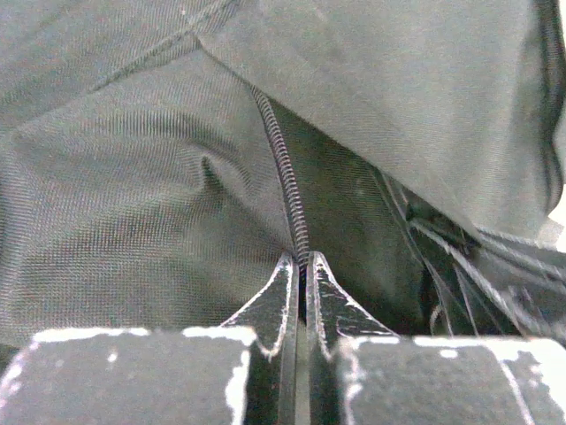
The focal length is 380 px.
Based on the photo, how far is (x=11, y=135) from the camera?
163 millimetres

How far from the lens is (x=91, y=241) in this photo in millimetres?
153

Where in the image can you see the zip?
[285, 173]

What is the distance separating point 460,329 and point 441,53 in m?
0.153

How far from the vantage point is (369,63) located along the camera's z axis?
19.5 centimetres

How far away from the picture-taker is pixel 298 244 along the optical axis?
0.142 metres

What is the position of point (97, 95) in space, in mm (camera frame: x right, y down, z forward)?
(-77, -49, 165)

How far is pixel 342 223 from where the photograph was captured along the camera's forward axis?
0.651ft

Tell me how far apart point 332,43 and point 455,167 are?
10.3cm

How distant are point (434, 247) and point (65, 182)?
0.162 metres

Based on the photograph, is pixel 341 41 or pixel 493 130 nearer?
pixel 341 41

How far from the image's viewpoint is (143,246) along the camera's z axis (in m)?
0.156

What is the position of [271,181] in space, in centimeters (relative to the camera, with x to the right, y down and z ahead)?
(-0.5, -1.4, 17.3)

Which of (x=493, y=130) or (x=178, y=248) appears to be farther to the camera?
(x=493, y=130)

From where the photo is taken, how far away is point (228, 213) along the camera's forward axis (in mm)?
171

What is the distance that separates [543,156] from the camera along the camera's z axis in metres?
0.262

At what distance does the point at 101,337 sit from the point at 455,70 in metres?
0.239

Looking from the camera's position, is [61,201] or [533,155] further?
[533,155]
